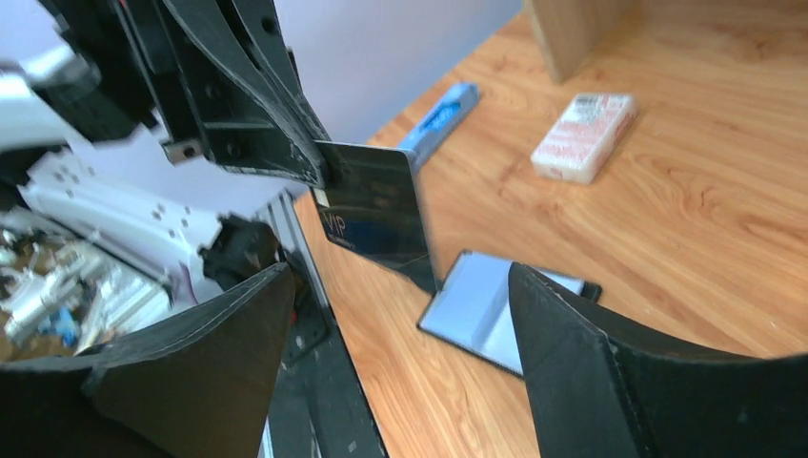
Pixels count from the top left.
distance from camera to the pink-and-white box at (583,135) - 438 millimetres
